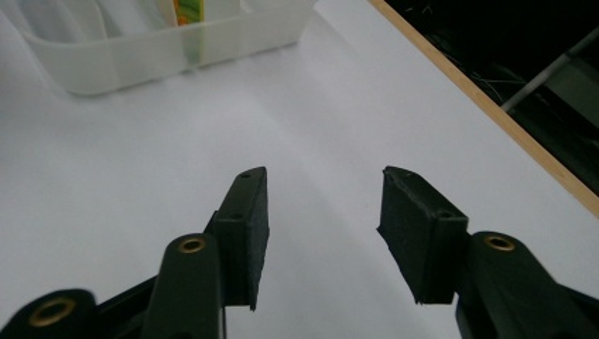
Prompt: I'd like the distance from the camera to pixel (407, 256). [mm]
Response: approximately 84 mm

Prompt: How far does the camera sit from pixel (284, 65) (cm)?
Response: approximately 29.1 cm

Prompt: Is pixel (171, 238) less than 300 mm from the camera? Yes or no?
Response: yes

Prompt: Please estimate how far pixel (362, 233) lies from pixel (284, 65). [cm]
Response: approximately 17.2 cm

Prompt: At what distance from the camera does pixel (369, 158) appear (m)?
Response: approximately 0.261 m

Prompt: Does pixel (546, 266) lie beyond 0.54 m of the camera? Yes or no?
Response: no

